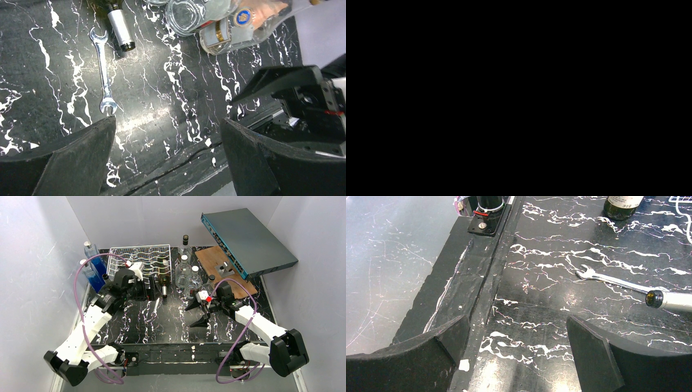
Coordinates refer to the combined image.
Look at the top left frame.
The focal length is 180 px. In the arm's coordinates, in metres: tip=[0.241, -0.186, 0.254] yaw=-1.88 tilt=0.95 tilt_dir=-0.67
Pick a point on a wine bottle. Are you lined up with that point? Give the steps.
Wine bottle: pixel (120, 28)
Spot straight below the gripper: (117, 107)
Error right in the picture ≈ -0.004 m
Error up in the picture ≈ 0.141 m
Picture right, in the arm's axes = (cos(yaw), sin(yaw)) = (cos(-1.88), sin(-1.88)) = (-0.304, -0.953)
Picture up, in the arm's axes = (-sin(yaw), cos(yaw)) = (0.953, -0.304)
Move = error right × picture right + error up × picture up = -0.004 × (-0.304, -0.953) + 0.141 × (0.953, -0.304) = (0.136, -0.039) m
Goal = tip + move = (0.241, -0.186) + (0.136, -0.039) = (0.377, -0.225) m
Distance to move = √(0.136² + (-0.039)²) = 0.141 m
Lined up (within 0.02 m)? 0.141 ≥ 0.02, so no
